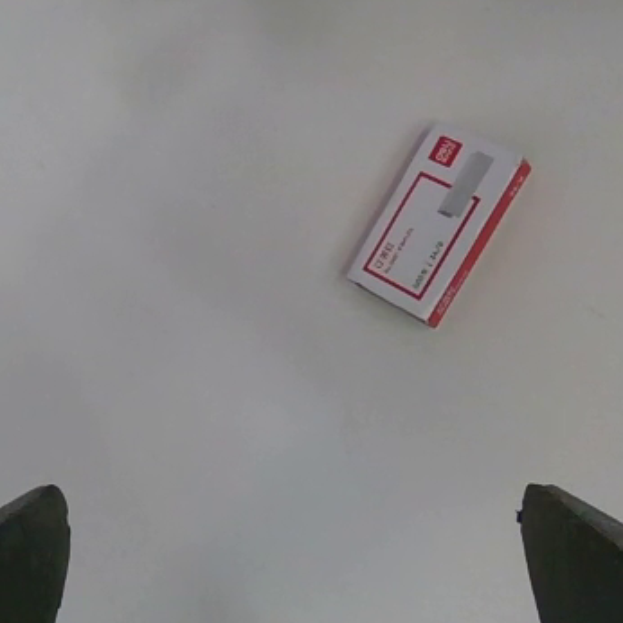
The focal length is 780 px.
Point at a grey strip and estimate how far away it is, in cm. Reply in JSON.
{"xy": [476, 166], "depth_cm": 29.0}
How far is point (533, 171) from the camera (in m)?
0.286
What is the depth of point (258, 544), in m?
0.314
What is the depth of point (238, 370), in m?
0.325
